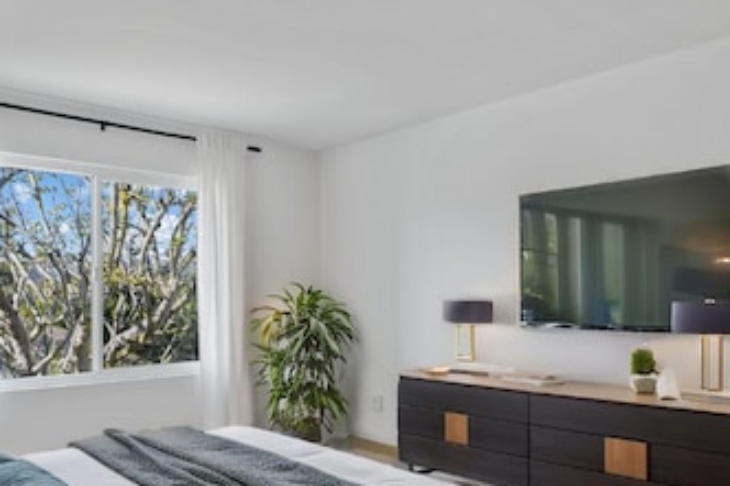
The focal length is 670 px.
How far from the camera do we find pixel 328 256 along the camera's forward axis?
6.02 m

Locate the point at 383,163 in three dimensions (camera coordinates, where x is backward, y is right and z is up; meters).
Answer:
(-5.51, 0.16, 0.62)

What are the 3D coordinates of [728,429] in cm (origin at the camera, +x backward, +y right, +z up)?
(-283, 160, -83)

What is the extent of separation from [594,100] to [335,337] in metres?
2.67

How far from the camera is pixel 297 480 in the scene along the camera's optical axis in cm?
251

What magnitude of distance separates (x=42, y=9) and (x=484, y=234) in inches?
116

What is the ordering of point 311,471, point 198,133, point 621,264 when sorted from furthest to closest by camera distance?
point 198,133 → point 621,264 → point 311,471

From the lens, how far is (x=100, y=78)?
4.22 m

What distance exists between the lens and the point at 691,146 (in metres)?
3.65

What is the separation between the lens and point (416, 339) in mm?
5165

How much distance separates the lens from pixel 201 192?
528cm

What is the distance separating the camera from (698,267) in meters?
3.50

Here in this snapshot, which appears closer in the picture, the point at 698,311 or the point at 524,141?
the point at 698,311

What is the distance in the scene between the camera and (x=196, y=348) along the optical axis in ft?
17.4

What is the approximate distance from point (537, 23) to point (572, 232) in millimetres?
1327

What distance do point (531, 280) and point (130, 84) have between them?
2.83m

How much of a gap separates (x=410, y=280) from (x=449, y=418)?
4.67 ft

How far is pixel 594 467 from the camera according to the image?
331cm

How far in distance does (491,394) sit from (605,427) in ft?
2.39

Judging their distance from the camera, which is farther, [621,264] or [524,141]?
[524,141]

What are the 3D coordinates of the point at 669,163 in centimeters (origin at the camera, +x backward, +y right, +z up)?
(-373, 170, 43)

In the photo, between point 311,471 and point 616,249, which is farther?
point 616,249

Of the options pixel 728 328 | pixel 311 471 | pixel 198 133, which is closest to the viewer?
pixel 311 471
